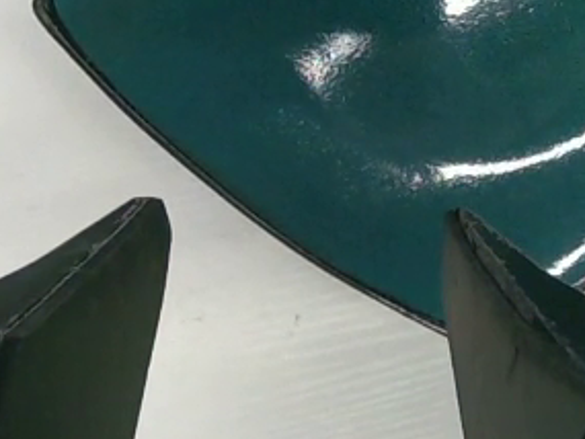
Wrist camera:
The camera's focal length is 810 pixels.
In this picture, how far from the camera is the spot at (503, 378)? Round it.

around 10 cm

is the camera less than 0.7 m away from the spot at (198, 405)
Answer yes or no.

yes

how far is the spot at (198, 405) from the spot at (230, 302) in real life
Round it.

around 5 cm

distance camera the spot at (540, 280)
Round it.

around 11 cm

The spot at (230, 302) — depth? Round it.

around 27 cm

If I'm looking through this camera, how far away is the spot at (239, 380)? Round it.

around 29 cm

